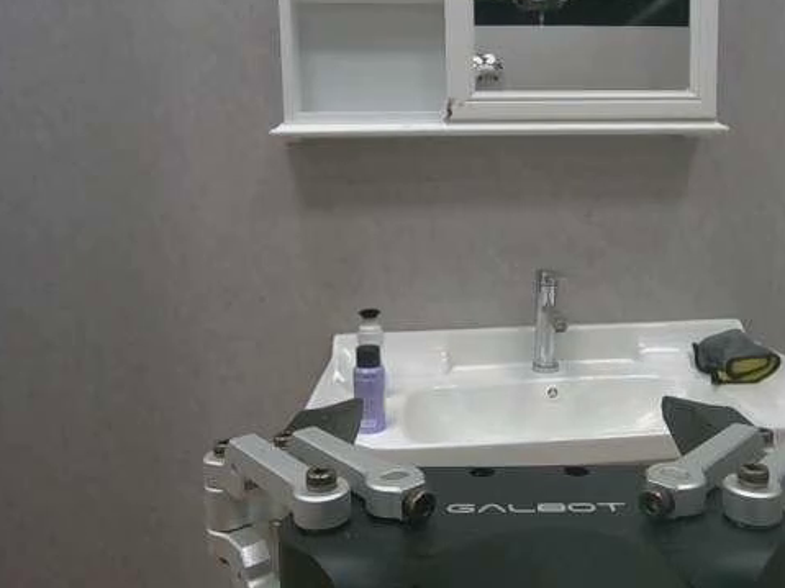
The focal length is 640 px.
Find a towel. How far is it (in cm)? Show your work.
Position in the image: (736, 357)
Opposite edges: (694, 357), (779, 357)
Apparent size = 779 - 694 = 85 px
Actual size ≈ 14.8 cm
Depth = focal length * actual size / apparent size = 640 * 14.8 / 85 = 111.4 cm
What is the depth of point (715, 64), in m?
1.12
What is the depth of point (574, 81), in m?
1.14
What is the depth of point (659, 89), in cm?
115.7
